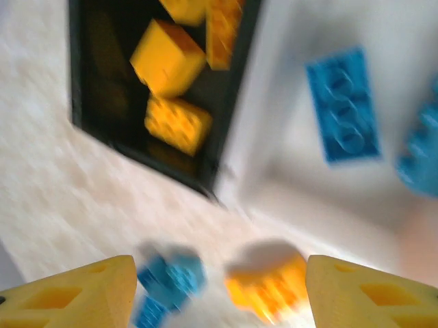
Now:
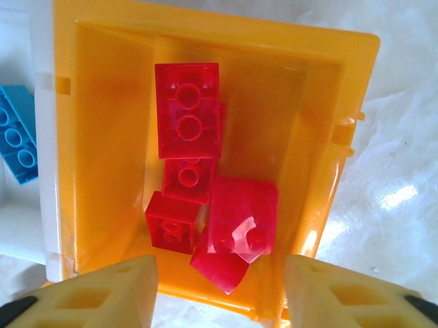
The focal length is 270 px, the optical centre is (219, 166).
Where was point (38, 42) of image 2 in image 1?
out of view
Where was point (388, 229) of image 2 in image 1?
out of view
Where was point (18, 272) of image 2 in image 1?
[239, 244]
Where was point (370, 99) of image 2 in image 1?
out of view
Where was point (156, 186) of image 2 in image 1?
out of view
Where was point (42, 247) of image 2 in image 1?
[337, 237]
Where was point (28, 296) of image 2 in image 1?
on the gripper
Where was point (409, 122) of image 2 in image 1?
out of view
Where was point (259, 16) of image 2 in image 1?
out of view
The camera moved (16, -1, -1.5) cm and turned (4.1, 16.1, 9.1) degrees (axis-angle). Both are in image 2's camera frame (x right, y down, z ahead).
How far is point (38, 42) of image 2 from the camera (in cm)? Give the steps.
In image 1: out of view, so can't triangulate
Estimated depth ≈ 10.7 cm
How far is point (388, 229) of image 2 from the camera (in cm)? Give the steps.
In image 1: out of view, so can't triangulate
Estimated depth ≈ 19.0 cm
